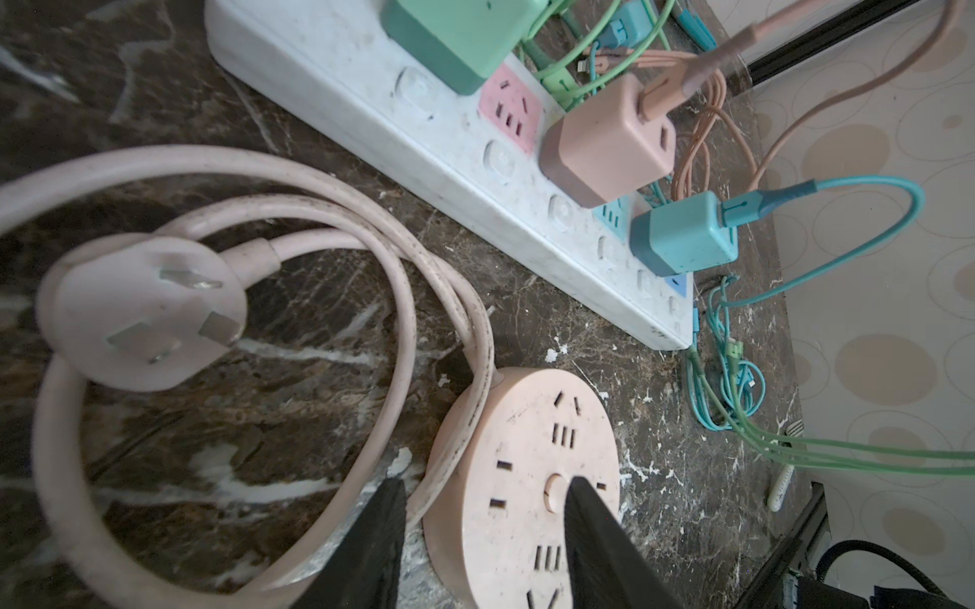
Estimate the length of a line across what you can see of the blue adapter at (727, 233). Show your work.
Actual size ≈ 3.3 cm
Edge pixels: (719, 200), (734, 259)
Apparent size = sqrt((734 - 719)^2 + (259 - 200)^2) = 61 px
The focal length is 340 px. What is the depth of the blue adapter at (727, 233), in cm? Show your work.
Depth = focal length * actual size / apparent size = 340 * 3.3 / 61 = 18.4 cm
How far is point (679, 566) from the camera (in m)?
0.260
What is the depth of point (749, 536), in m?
0.355
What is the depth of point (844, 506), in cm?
56.1
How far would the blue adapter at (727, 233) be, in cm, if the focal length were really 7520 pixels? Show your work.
Depth = focal length * actual size / apparent size = 7520 * 3.3 / 61 = 406.8 cm
